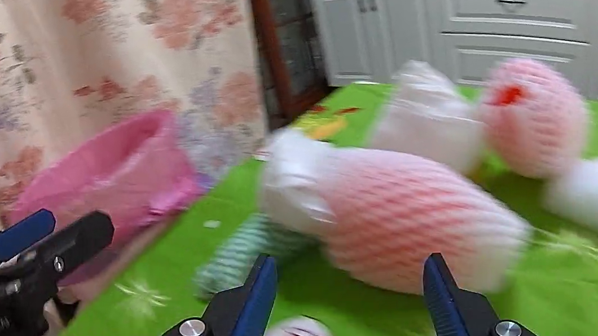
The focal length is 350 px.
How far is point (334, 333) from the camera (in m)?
0.19
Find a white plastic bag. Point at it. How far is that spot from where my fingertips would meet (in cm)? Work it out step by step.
Where the fingertips would meet: at (351, 273), depth ≈ 12.9 cm
White plastic bag: at (426, 119), depth ≈ 22.3 cm
Ahead = object depth - fingertip depth = 22.3 - 12.9 = 9.4 cm
Right of the fingertips ≈ 5.0 cm
Down from the fingertips ≈ -7.5 cm
Distance = sqrt(ahead^2 + right^2 + down^2) = sqrt(9.4^2 + 5.0^2 + (-7.5)^2) = 13.0 cm
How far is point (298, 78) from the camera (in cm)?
221.4
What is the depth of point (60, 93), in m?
0.41
